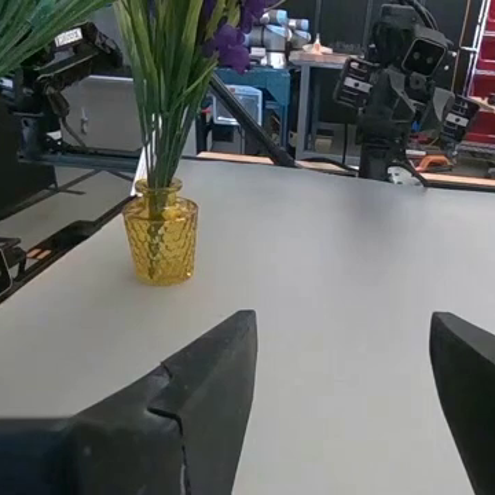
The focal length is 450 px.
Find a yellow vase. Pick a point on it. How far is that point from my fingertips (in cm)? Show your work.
Where the fingertips would meet: at (346, 325), depth ≈ 10.9 cm
Yellow vase: at (158, 213), depth ≈ 43.4 cm
Ahead = object depth - fingertip depth = 43.4 - 10.9 = 32.5 cm
Right of the fingertips ≈ -15.2 cm
Down from the fingertips ≈ -5.4 cm
Straight-line distance = √(ahead² + right² + down²) = √(32.5² + (-15.2)² + (-5.4)²) = 36.3 cm
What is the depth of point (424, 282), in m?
0.499
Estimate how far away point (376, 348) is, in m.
0.388
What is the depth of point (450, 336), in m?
0.093
